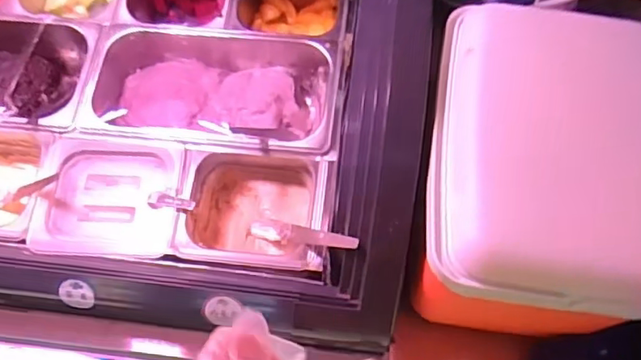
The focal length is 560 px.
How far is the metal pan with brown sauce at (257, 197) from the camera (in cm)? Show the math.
Edges: (176, 194), (332, 208)
Real span ~ 19.7 cm
Apparent span = sqrt((332 - 176)**2 + (208 - 194)**2) = 157 px
Distance from the camera = focal length * real span / apparent span = 560 * 19.7 / 157 = 70.3 cm
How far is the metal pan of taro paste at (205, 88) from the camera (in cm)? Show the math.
Edges: (92, 79), (335, 100)
Real span ~ 33.3 cm
Apparent span = sqrt((335 - 92)**2 + (100 - 79)**2) = 244 px
Distance from the camera = focal length * real span / apparent span = 560 * 33.3 / 244 = 76.4 cm
